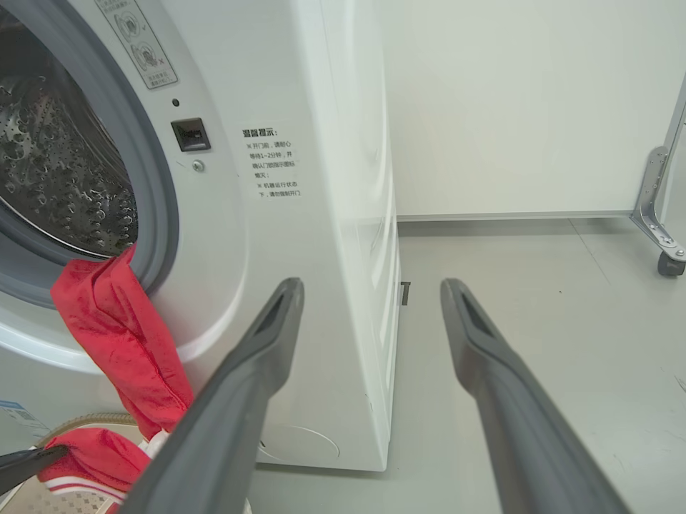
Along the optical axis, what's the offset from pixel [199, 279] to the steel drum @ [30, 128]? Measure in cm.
approximately 18.8 centimeters

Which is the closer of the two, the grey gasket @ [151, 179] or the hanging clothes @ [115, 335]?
the grey gasket

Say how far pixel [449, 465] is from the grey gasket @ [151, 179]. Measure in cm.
approximately 40.8 centimeters

